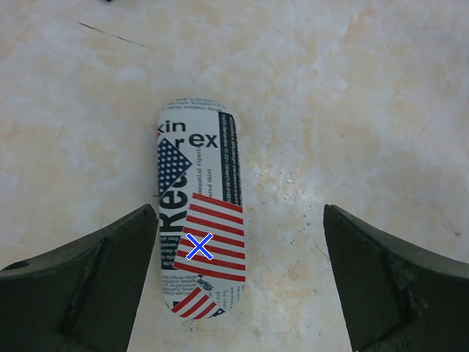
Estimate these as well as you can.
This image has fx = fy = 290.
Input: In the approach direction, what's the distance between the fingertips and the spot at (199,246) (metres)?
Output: 0.007 m.
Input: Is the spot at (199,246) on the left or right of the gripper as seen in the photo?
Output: Left.
